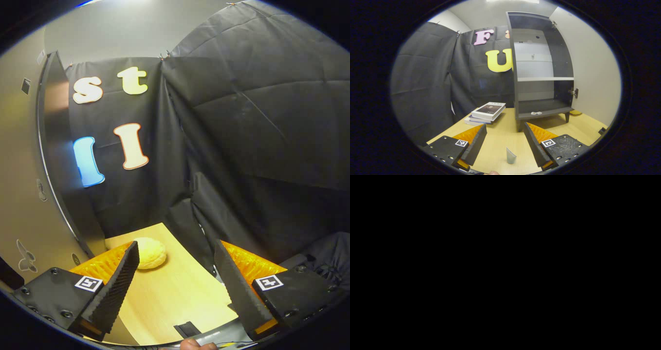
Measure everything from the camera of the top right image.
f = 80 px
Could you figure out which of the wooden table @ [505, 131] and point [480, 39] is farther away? point [480, 39]
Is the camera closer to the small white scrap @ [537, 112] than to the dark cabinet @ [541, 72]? yep
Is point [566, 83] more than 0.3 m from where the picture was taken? yep
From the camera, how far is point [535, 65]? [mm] around 582 mm
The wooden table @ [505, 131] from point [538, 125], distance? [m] around 0.211 m
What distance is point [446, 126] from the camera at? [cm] around 59.0 cm
